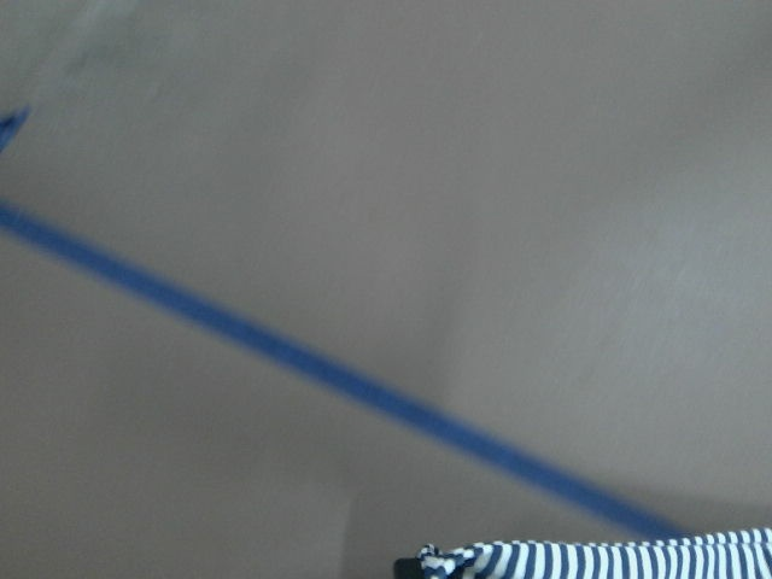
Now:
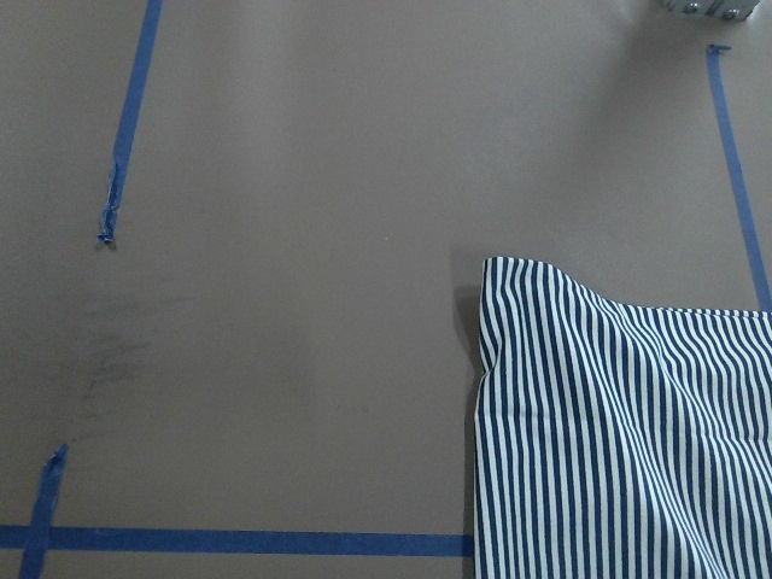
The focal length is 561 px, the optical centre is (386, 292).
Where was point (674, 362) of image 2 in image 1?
out of view
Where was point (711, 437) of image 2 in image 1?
out of view
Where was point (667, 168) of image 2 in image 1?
out of view
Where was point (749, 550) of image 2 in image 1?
out of view
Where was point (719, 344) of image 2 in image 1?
out of view
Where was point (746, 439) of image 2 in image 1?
out of view
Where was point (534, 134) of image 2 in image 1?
out of view
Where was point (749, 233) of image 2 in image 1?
out of view
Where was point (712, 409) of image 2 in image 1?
out of view
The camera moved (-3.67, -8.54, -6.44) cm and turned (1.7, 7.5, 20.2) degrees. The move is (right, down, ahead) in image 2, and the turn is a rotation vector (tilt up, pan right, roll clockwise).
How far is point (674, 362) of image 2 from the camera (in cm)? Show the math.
In image 1: out of view, so can't triangulate
Estimated depth ≈ 32.5 cm
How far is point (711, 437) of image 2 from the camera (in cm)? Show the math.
In image 1: out of view, so can't triangulate
Estimated depth ≈ 31.2 cm
